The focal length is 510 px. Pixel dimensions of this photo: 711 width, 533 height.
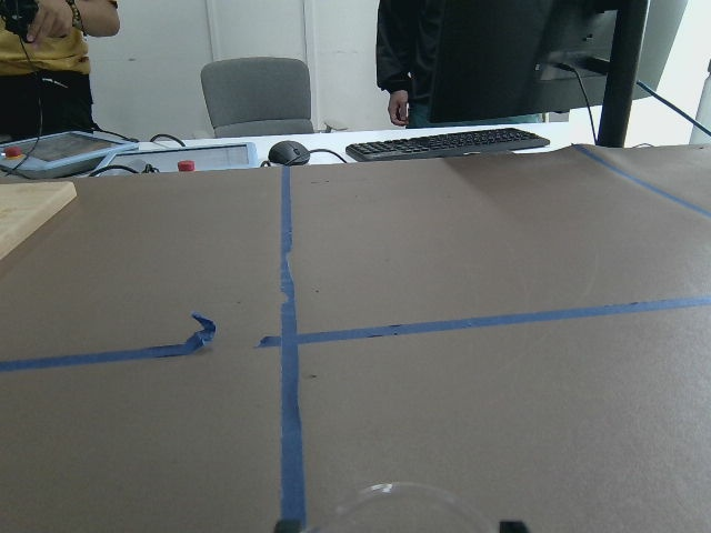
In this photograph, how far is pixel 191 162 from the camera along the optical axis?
897 millimetres

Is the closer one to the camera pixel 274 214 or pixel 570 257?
pixel 570 257

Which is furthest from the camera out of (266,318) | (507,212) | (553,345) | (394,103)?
(394,103)

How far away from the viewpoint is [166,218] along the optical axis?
507mm

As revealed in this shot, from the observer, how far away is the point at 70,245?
449 mm

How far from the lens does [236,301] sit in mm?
359

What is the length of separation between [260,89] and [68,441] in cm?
201.2

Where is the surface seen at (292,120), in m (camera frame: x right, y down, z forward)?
(-0.268, -0.604, 2.150)

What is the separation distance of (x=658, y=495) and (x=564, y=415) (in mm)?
52

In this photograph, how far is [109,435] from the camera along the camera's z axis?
0.245 m

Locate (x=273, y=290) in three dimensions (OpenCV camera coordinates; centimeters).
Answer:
(-6.0, 1.9, 37.1)

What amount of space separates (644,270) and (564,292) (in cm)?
7.9

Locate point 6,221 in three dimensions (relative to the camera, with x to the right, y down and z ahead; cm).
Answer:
(-31.2, -3.8, 45.5)

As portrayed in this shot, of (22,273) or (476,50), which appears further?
(476,50)

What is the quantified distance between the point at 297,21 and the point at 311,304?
2280mm

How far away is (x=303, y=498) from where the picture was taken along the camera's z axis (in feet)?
0.696

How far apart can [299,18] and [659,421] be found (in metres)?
2.419

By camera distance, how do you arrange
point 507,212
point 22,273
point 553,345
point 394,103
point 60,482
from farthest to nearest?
point 394,103 > point 507,212 > point 22,273 > point 553,345 > point 60,482

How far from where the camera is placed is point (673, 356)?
11.54 inches

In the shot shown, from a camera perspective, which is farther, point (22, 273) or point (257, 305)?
point (22, 273)

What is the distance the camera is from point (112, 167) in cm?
94.9

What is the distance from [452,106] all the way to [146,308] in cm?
54.0

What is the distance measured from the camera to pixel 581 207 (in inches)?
20.37
